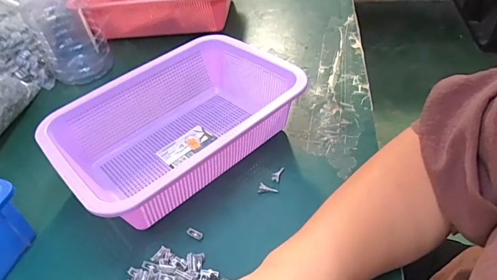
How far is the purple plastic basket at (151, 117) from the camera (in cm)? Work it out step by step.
Endpoints: (78, 200), (276, 57)
True size ≈ 28.7 cm
Size in the image = √((276 − 78)² + (200 − 57)²) = 244 px
Focal length ≈ 370 px
Distance from the camera = focal length × true size ÷ size in the image = 370 × 28.7 ÷ 244 = 43.5 cm
